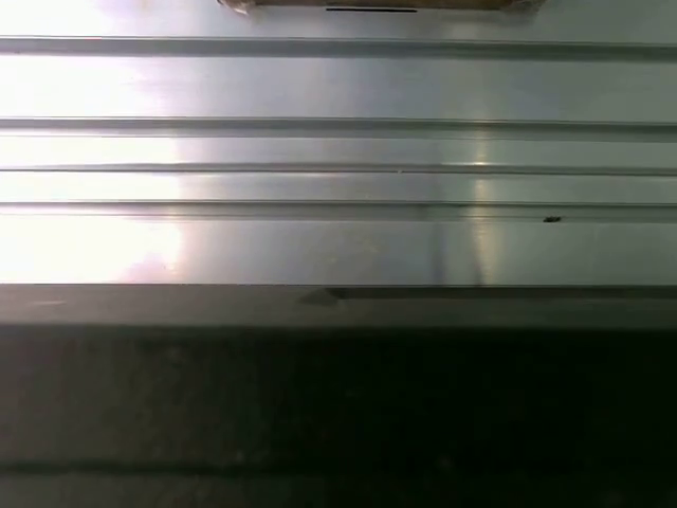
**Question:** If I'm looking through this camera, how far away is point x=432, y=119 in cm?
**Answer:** That's 20.2 centimeters.

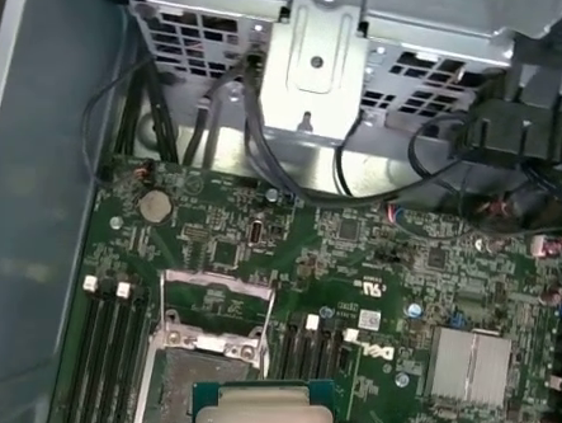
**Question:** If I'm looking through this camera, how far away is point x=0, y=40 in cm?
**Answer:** That's 17.0 centimeters.

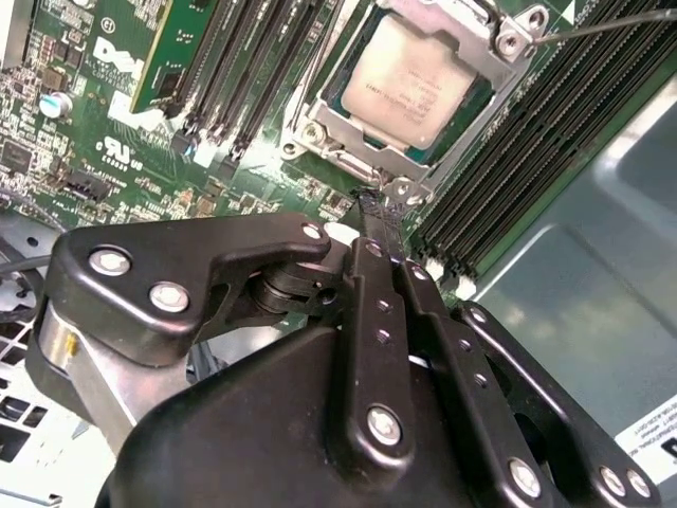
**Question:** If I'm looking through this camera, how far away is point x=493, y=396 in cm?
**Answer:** That's 8.2 centimeters.

